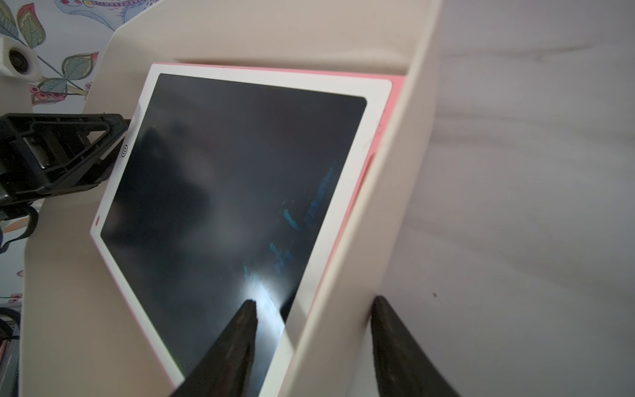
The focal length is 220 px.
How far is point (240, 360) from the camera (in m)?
0.073
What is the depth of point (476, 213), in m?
0.098
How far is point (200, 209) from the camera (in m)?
0.148
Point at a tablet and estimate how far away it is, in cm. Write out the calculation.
Position in the image: (234, 179)
Endpoints: (163, 367), (276, 69)
Size in pixels = sqrt((276 - 163)^2 + (367 - 69)^2) = 319 px
Real size: about 19.2 cm
Distance = focal length * real size / size in pixels = 220 * 19.2 / 319 = 13.2 cm
